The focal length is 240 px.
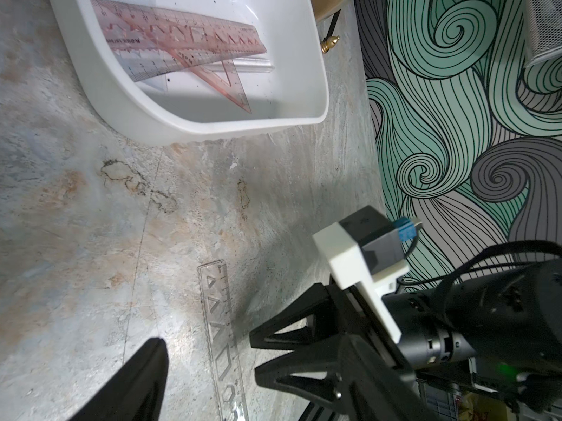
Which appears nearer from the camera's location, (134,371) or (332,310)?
(134,371)

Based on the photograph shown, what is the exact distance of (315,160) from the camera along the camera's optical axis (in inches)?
14.97

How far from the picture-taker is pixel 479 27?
1.916ft

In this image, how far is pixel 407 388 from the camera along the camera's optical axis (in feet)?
0.232

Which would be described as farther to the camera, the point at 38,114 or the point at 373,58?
the point at 373,58

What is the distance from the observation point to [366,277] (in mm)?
162

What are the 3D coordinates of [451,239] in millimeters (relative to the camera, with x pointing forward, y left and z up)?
(677, -441, -72)

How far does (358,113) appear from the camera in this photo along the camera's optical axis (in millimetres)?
577

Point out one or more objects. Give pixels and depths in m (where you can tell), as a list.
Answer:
- clear straight ruler [224,339]
- white storage box [125,109]: 0.116 m

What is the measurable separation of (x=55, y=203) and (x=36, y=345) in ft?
0.235

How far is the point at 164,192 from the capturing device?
0.176 m

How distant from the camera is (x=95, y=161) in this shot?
140mm

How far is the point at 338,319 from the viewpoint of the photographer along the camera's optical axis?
20.5 cm

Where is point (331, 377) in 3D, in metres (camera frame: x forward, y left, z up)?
(0.204, -0.042, -0.132)

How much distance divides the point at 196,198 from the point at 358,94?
0.527m

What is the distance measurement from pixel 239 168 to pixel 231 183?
0.80 inches

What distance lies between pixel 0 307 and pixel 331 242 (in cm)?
18.4
